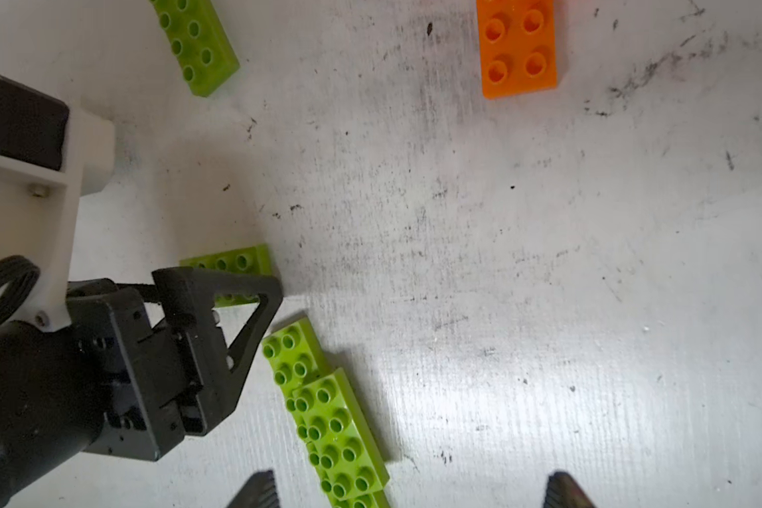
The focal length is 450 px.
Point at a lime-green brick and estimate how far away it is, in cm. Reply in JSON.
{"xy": [292, 347], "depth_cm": 25.1}
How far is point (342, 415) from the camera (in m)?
0.24
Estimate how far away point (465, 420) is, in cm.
23.5
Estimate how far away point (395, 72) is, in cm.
22.3
